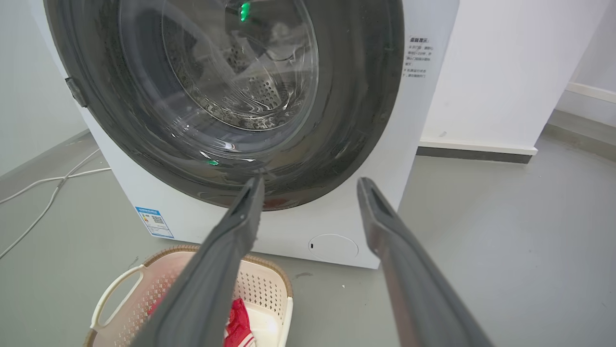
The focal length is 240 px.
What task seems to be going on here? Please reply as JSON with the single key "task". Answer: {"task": "doing laundry"}
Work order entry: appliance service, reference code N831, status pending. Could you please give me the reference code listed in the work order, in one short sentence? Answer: The reference code is N831.
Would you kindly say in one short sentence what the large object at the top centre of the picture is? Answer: It is a front-loading washing machine.
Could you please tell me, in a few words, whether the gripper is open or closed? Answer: It is open.
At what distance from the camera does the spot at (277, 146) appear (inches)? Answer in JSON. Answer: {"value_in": 15.8}
